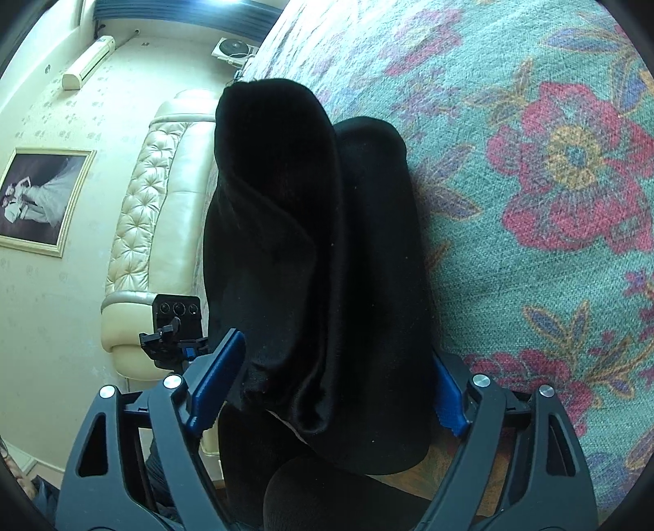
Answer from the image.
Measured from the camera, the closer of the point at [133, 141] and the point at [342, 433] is the point at [342, 433].
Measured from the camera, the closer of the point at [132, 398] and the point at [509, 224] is the point at [132, 398].
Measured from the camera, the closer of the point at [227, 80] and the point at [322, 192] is the point at [322, 192].
